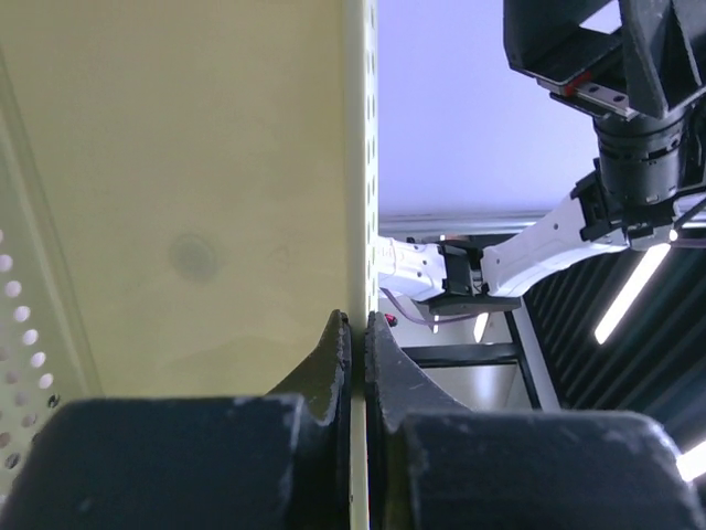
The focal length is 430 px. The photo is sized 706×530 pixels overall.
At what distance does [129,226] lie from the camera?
0.222 m

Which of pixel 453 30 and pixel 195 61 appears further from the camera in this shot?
pixel 453 30

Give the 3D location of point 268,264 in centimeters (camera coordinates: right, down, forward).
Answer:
(-4.5, -0.1, 21.8)

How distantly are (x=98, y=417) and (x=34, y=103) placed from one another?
0.778 feet

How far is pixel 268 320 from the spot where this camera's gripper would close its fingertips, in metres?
0.093

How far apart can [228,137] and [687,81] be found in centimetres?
23.7

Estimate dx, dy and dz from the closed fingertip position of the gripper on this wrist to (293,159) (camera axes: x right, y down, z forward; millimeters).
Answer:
(-31, -68, 49)

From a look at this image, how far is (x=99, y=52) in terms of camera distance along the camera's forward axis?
19.5 centimetres

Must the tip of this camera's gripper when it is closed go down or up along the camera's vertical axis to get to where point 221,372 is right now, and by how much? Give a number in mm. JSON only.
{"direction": "down", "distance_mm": 42}

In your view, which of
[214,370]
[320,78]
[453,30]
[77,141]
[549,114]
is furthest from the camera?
[549,114]

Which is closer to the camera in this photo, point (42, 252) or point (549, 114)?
point (42, 252)

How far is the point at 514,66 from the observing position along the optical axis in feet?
1.008

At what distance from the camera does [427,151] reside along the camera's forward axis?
2.514 ft

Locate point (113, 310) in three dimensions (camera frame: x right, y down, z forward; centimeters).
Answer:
(-13.9, 2.5, 24.1)

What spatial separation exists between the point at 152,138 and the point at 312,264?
0.319ft

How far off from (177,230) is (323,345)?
5.66 inches

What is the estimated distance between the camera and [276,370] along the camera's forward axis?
0.782 ft

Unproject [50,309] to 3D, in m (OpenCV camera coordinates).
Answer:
(-0.170, 0.024, 0.235)

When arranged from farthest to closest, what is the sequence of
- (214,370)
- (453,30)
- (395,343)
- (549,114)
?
(549,114)
(453,30)
(214,370)
(395,343)

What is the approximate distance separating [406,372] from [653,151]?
31.3 centimetres

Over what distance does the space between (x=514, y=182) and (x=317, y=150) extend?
2.274ft

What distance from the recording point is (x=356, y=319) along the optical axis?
0.127 m

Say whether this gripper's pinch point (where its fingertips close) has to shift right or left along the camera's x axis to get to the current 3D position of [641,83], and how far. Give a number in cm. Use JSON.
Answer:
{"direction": "right", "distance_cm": 14.7}

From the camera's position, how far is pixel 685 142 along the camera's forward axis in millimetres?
311

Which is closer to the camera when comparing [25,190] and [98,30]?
[98,30]

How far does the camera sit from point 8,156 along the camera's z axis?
0.688 feet

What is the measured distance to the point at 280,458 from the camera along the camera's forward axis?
0.034m
